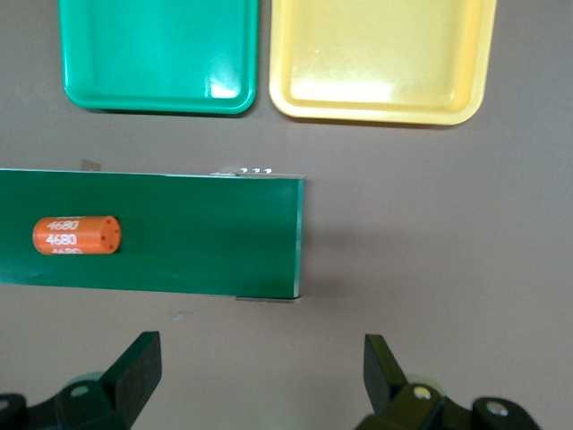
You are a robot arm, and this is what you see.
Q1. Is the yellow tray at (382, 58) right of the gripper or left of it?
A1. right

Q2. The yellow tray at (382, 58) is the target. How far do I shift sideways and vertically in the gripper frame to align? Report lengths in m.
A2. right: 0.136, up: 0.230

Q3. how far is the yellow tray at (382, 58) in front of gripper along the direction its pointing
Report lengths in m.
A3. 0.311

